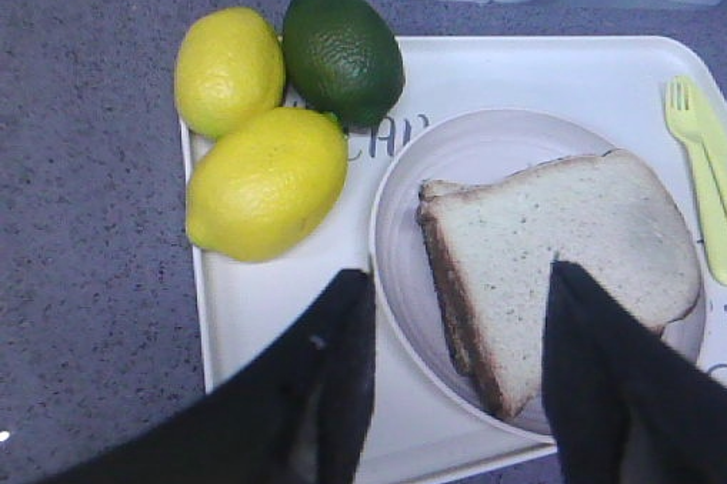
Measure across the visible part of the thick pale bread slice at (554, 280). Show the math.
Physical size: about 14.1 cm
Endpoints: (442, 306), (694, 248)
Size in pixels = sqrt((694 - 442)^2 + (306 - 248)^2) = 259 px
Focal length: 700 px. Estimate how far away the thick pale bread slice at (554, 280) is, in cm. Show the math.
Distance from the camera = focal length * physical size / size in pixels = 700 * 14.1 / 259 = 38.1 cm
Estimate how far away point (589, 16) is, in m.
0.555
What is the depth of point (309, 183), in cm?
32.7
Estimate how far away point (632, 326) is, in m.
0.092
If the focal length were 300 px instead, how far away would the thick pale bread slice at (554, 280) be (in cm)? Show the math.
Distance from the camera = focal length * physical size / size in pixels = 300 * 14.1 / 259 = 16.3 cm
